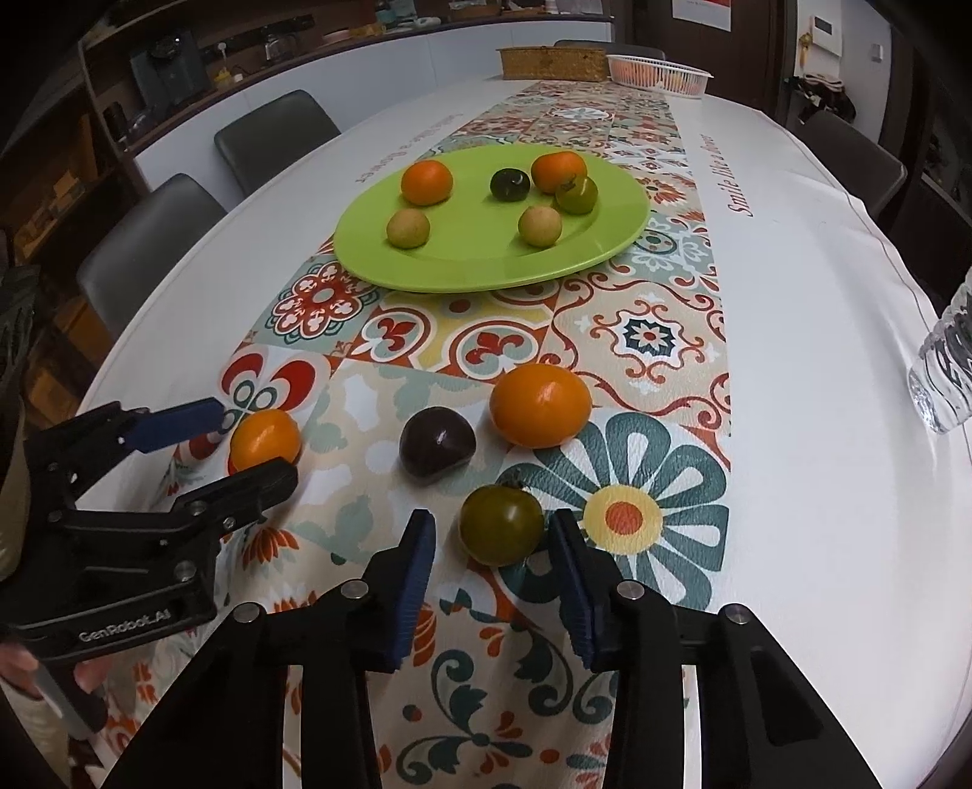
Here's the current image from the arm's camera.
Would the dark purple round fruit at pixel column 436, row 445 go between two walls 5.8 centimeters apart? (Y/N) Y.
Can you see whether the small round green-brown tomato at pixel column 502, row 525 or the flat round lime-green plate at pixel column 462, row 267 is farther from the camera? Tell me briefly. The flat round lime-green plate is further away.
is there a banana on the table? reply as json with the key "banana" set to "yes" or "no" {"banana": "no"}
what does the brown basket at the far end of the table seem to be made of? woven wicker
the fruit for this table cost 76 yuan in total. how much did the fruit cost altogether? 76 yuan
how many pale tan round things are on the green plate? there are two pale tan round things on the plate.
